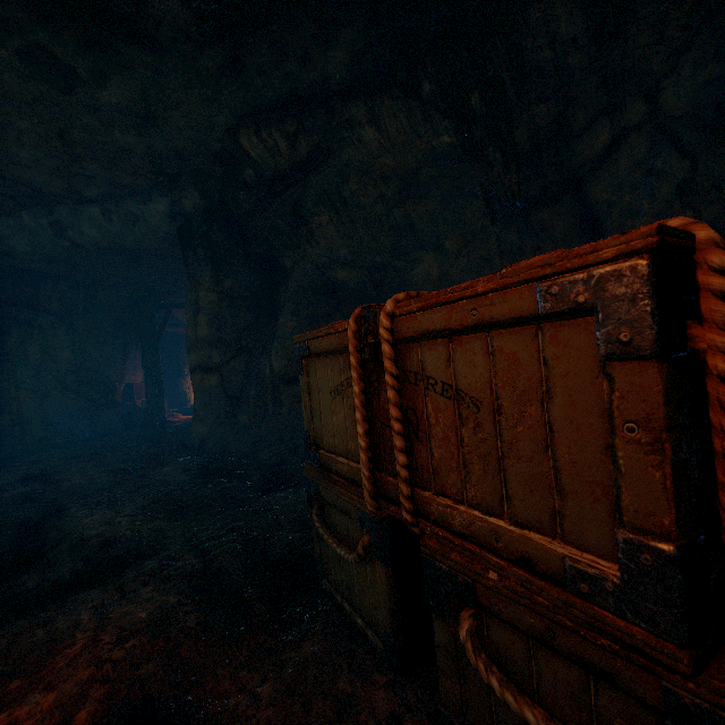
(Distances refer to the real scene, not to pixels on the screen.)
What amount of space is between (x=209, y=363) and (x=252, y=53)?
478 centimetres

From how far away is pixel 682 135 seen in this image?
3.59 meters

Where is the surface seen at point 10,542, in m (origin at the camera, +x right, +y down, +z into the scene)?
(-3.60, 1.84, 3.71)

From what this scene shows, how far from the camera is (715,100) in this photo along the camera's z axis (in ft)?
11.4

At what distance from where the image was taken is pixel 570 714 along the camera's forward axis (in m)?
0.99

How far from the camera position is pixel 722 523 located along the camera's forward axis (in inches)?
30.7

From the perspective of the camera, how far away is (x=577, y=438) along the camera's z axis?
892 mm

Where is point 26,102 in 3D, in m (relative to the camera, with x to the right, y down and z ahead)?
(-4.28, -3.31, 4.62)

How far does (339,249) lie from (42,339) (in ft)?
28.1

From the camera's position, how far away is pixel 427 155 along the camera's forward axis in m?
5.16

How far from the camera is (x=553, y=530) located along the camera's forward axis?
97 cm

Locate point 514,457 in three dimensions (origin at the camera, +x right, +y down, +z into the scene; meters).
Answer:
(0.44, 0.27, 1.05)

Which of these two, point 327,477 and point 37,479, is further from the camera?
point 37,479

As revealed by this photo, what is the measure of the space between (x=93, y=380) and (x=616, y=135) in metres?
13.3

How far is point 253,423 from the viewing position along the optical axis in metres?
6.71

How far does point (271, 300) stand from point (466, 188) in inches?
168

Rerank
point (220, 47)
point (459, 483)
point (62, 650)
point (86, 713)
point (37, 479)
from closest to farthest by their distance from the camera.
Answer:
point (459, 483)
point (86, 713)
point (62, 650)
point (220, 47)
point (37, 479)

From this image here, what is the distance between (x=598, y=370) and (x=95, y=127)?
6.99 m

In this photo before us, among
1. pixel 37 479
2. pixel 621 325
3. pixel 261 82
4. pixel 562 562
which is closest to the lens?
pixel 621 325

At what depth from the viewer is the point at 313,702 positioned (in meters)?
1.57

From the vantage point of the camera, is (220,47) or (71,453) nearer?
(220,47)

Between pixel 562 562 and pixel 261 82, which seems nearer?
pixel 562 562

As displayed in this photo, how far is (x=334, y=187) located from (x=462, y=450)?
18.5 feet
